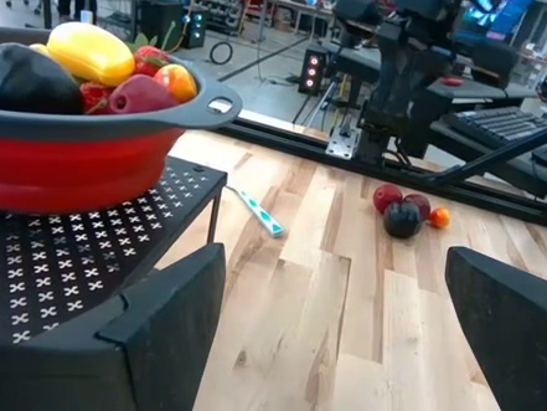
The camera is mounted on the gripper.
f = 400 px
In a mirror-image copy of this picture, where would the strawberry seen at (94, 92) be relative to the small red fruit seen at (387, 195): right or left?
Right

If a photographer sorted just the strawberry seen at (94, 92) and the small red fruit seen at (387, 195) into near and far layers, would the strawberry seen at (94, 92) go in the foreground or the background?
The foreground

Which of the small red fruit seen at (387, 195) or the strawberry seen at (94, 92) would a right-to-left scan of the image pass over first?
The small red fruit

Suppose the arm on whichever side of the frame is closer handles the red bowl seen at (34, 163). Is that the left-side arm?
Yes

